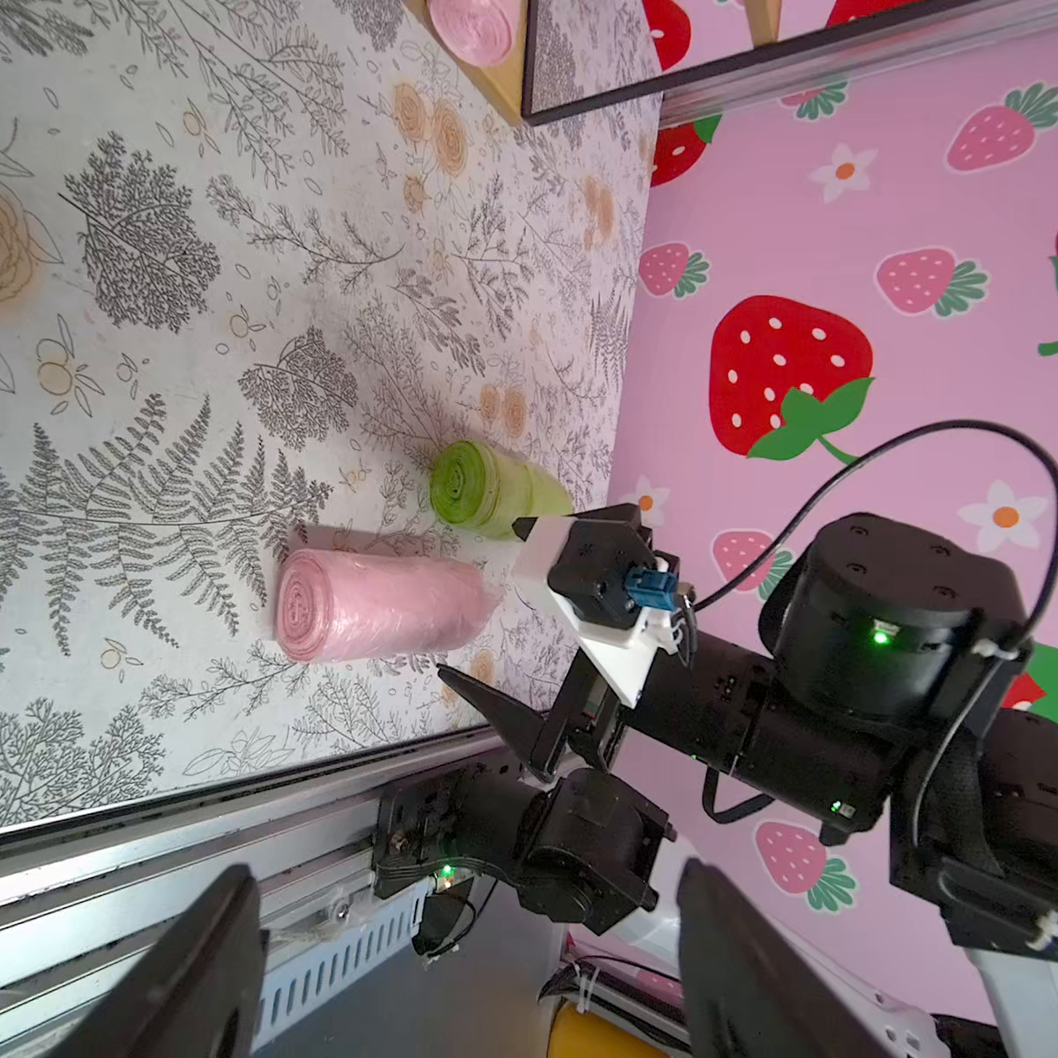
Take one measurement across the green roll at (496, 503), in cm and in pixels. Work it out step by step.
Physical size ~ 5.4 cm
Edges: (484, 535), (516, 457)
Size in pixels = sqrt((516 - 484)**2 + (535 - 457)**2) = 84 px
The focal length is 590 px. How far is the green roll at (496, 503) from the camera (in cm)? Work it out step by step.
Distance = focal length * physical size / size in pixels = 590 * 5.4 / 84 = 37.9 cm
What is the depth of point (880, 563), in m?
0.22
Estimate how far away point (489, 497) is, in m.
0.38
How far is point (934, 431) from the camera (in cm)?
56.6
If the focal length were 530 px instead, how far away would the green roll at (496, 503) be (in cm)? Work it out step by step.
Distance = focal length * physical size / size in pixels = 530 * 5.4 / 84 = 34.1 cm
